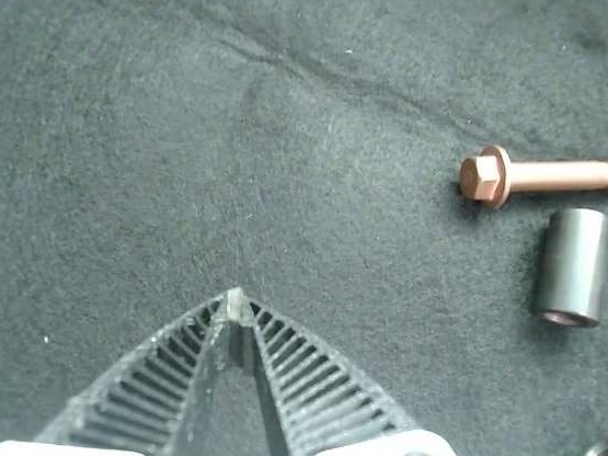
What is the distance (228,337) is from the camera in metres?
0.120

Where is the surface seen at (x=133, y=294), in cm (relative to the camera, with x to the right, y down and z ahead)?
(-5.2, 2.0, 15.0)

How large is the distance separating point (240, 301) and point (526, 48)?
0.451 feet

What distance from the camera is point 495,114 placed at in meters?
0.176

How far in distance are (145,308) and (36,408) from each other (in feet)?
0.132

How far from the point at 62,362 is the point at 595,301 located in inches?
6.14

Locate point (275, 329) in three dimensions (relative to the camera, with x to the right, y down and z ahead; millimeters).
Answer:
(-7, 23, 115)

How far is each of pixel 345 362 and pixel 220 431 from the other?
0.061 metres

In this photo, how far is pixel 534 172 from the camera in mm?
159

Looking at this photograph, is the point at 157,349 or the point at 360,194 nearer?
the point at 157,349

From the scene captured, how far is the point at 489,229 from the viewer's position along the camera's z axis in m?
0.164

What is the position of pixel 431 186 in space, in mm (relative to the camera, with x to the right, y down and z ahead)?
(42, -14, 167)

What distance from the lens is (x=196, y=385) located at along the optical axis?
9.6 cm

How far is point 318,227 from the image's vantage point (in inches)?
6.33

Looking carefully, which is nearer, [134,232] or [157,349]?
[157,349]

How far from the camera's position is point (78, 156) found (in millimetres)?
162

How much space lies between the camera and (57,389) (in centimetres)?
14.1

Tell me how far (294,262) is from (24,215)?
87 mm

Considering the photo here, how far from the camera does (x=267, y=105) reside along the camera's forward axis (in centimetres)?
17.2

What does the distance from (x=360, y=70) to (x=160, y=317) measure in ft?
0.356
